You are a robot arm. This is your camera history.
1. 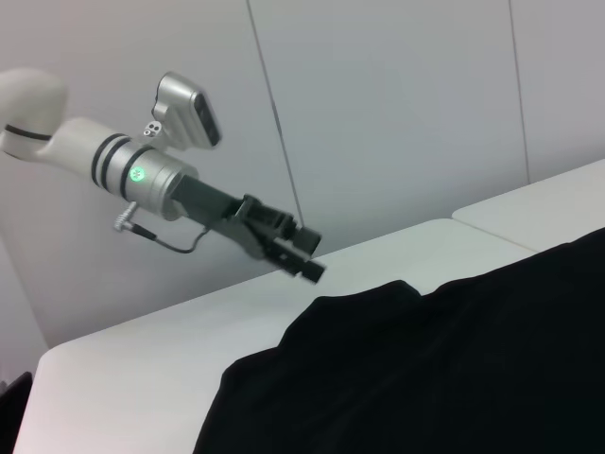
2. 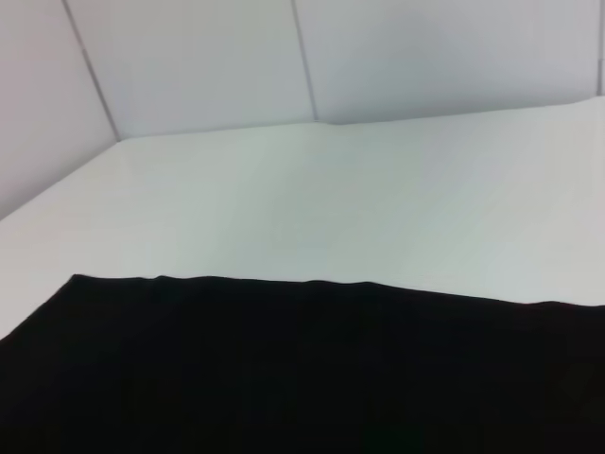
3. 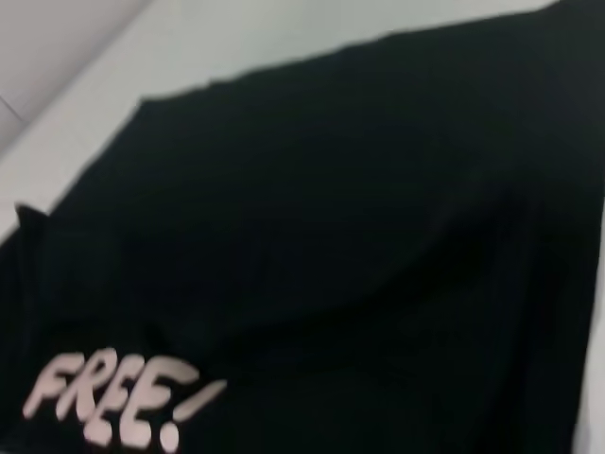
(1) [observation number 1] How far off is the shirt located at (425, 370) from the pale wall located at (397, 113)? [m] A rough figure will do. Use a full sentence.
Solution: Measured point to point, the pale wall located at (397, 113) and the shirt located at (425, 370) are 0.49 meters apart.
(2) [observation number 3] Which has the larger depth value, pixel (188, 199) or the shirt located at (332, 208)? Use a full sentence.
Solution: Of pixel (188, 199) and the shirt located at (332, 208), the one with the larger depth is pixel (188, 199).
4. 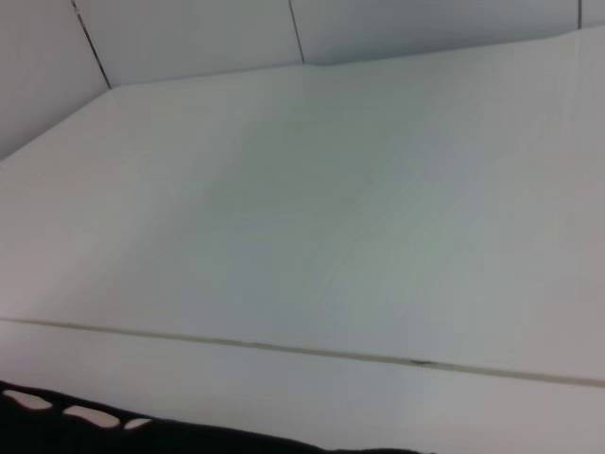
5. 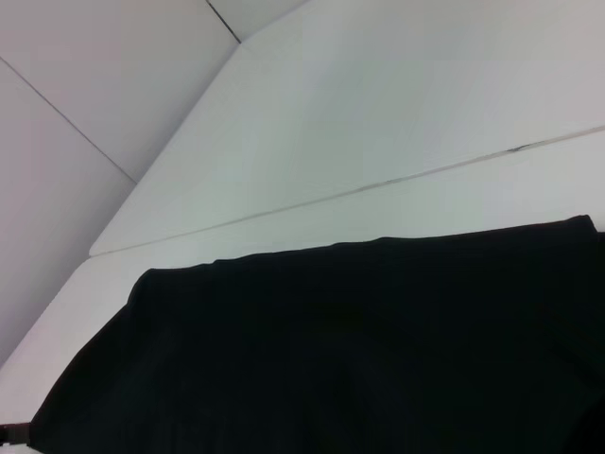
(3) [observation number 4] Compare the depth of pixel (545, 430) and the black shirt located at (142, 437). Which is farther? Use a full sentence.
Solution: Between pixel (545, 430) and the black shirt located at (142, 437), the object deeper in the scene is the black shirt located at (142, 437).
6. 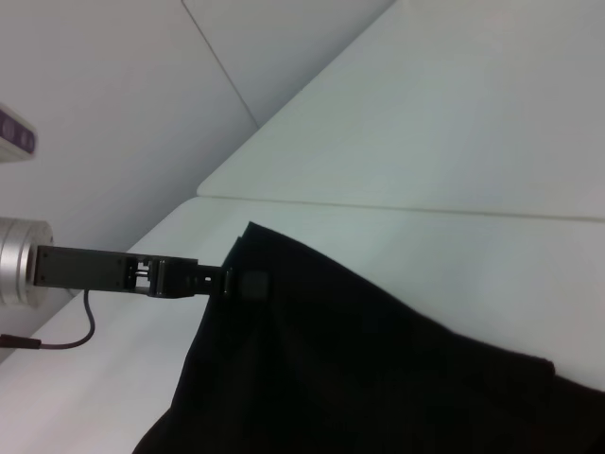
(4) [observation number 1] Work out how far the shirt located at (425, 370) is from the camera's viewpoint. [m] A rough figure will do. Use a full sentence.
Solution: The shirt located at (425, 370) has a depth from the camera of 0.49 meters.
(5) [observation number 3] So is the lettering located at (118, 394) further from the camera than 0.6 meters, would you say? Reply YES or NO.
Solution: NO.
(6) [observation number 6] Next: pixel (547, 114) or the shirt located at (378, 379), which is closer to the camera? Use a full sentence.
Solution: When pixel (547, 114) and the shirt located at (378, 379) are compared by distance to the camera, the closer is the shirt located at (378, 379).
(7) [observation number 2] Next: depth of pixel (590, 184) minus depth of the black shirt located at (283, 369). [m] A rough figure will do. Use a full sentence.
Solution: Along the optical axis, pixel (590, 184) is offset behind the black shirt located at (283, 369) by 0.14 meters.
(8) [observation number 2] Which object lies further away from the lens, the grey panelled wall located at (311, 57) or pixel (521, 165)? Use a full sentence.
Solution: Between the grey panelled wall located at (311, 57) and pixel (521, 165), the more distant from the lens is the grey panelled wall located at (311, 57).
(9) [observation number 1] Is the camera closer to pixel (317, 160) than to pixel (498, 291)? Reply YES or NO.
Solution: NO.
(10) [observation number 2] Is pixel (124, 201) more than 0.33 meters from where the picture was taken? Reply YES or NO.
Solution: YES.
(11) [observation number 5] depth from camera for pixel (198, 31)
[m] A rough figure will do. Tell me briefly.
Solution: Along the camera's viewing axis, pixel (198, 31) is 1.14 meters out.
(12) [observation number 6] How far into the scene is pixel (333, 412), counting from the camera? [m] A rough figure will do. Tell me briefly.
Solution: The range from the camera to pixel (333, 412) is 0.36 meters.
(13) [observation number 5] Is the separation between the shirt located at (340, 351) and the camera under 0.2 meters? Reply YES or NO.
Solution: NO.
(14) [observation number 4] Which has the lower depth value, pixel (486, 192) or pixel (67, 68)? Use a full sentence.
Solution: Comparing pixel (486, 192) with pixel (67, 68), the nearer to the camera is pixel (486, 192).
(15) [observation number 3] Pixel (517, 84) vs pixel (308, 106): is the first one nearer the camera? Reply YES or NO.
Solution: YES.
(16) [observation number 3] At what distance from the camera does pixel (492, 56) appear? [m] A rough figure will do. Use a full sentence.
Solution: From where the picture was taken, pixel (492, 56) is about 0.43 meters away.
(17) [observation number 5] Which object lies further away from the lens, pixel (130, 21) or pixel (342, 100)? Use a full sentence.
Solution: From the camera's viewpoint, the farther of pixel (130, 21) and pixel (342, 100) is pixel (130, 21).
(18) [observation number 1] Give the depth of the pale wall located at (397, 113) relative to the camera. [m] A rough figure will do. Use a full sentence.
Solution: The z-distance from the camera to the pale wall located at (397, 113) is 0.88 meters.
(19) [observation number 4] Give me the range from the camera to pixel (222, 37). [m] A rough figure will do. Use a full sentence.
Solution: Seen from the camera, pixel (222, 37) lies at a depth of 0.93 meters.
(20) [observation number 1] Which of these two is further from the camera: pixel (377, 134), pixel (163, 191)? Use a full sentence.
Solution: Of pixel (377, 134) and pixel (163, 191), the one with the larger depth is pixel (377, 134).
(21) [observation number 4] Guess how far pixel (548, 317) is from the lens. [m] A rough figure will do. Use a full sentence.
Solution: The estimated depth of pixel (548, 317) from the camera is 0.35 meters.
